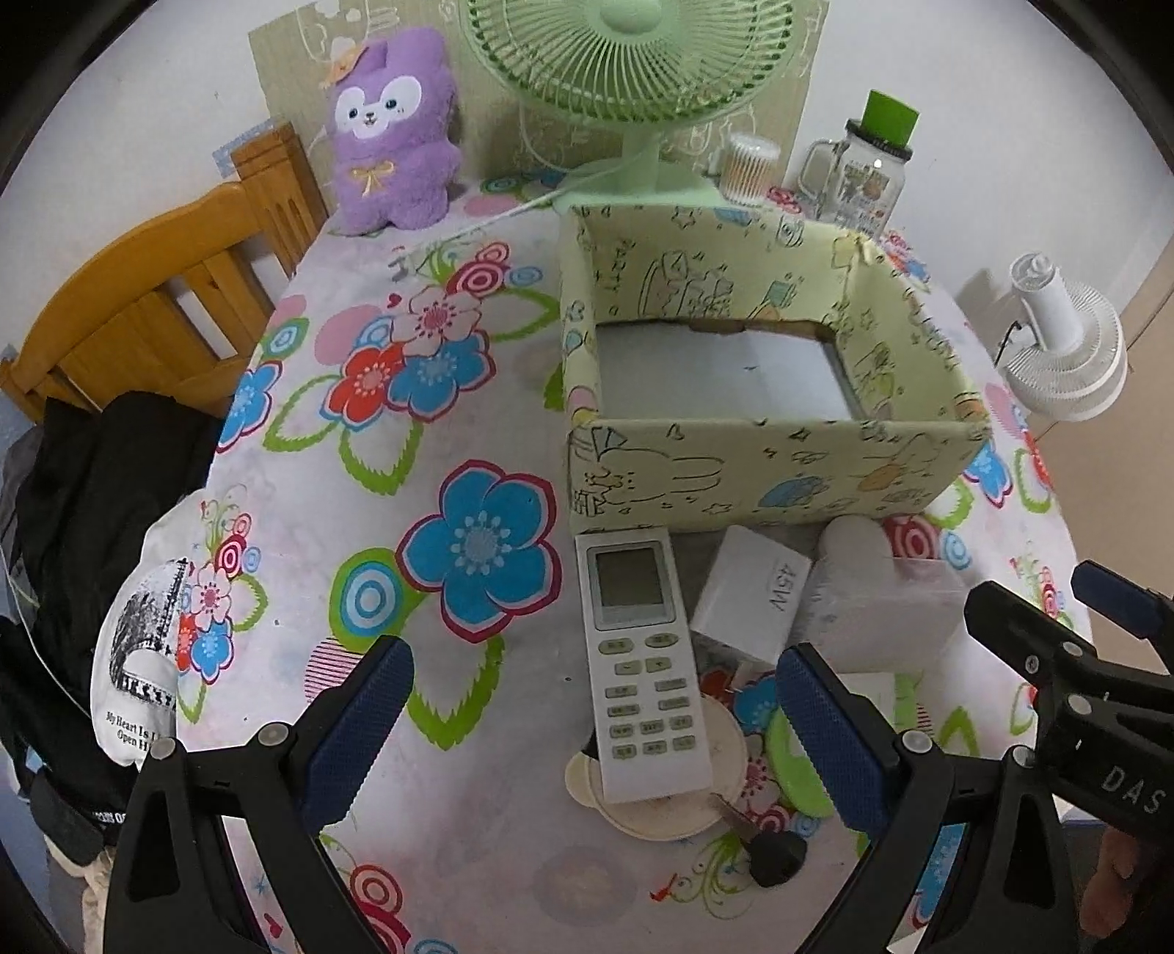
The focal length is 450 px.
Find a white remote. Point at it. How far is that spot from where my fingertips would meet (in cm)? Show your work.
Where the fingertips would meet: pixel (590, 629), depth ≈ 13.1 cm
White remote: pixel (646, 693), depth ≈ 16.9 cm
Ahead = object depth - fingertip depth = 16.9 - 13.1 = 3.8 cm
Right of the fingertips ≈ 2.2 cm
Down from the fingertips ≈ 3.8 cm
Total distance = sqrt(ahead^2 + right^2 + down^2) = sqrt(3.8^2 + 2.2^2 + 3.8^2) = 5.8 cm
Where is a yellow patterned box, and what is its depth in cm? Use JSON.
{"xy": [711, 269], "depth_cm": 23.0}
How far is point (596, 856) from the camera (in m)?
0.163
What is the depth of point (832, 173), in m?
0.308
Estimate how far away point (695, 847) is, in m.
0.164
